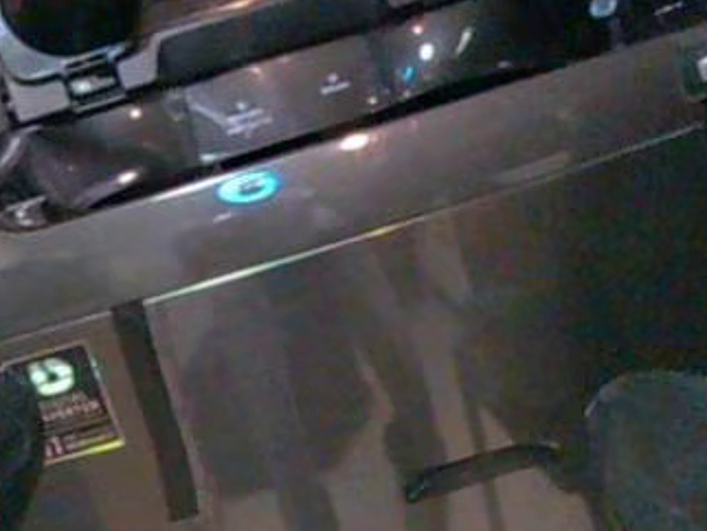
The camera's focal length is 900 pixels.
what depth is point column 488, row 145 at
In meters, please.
0.430 m

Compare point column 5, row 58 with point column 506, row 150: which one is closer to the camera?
point column 506, row 150

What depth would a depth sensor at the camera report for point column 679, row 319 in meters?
0.477 m

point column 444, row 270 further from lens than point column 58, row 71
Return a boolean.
false

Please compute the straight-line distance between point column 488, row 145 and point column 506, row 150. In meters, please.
0.009 m

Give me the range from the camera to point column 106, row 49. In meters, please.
0.737 m

